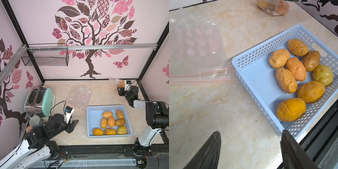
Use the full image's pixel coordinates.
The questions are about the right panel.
(1) The basket at pixel (254, 59), left of the hand or right of it?
Solution: right
(2) From the fingertips, how far forward (along the gripper axis) is the basket at pixel (254, 59) (mm)? Leave out the unit.
Solution: 315
